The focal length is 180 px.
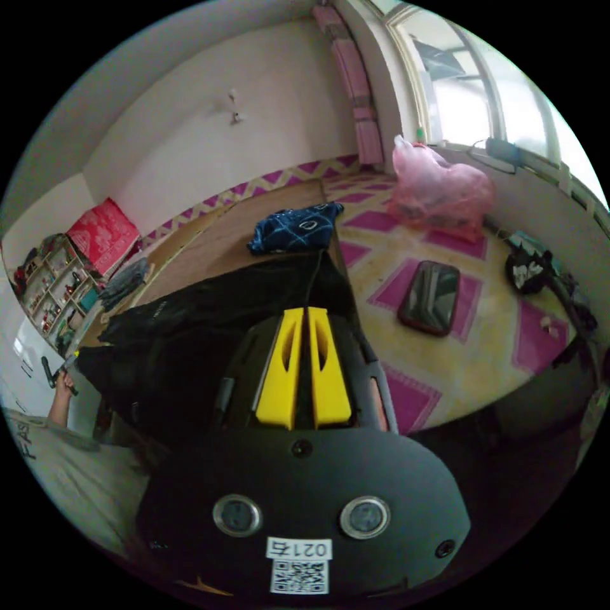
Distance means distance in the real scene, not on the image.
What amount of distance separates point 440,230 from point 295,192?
53.79 inches

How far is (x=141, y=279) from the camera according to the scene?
0.90 m

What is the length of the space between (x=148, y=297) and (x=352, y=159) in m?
2.41

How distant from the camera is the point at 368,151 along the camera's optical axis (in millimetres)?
1325

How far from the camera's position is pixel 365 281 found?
47.6 centimetres

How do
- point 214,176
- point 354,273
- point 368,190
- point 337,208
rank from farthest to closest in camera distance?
point 214,176
point 368,190
point 337,208
point 354,273

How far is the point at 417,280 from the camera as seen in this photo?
15.87 inches

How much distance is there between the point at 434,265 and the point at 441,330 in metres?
0.23

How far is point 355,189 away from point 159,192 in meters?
2.69

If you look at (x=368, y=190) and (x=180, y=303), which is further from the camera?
(x=368, y=190)

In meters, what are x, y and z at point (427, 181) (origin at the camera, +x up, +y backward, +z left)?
(0.534, -0.540, -0.539)

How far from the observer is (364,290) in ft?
1.48

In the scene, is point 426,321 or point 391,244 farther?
point 391,244

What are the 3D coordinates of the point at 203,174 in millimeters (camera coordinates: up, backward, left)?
(1729, -1759, 1282)

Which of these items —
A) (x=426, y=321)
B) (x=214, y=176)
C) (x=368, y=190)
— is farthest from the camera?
(x=214, y=176)

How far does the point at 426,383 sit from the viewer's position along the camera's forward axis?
0.26m

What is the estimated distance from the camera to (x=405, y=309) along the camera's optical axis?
1.189 ft

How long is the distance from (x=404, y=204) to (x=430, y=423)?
32.30 inches

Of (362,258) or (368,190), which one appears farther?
(368,190)

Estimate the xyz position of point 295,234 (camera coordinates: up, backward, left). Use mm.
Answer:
(278, -658, 24)

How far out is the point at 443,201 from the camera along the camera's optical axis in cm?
51.9

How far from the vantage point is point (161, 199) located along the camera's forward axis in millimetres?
1888

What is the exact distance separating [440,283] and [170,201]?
3130 millimetres
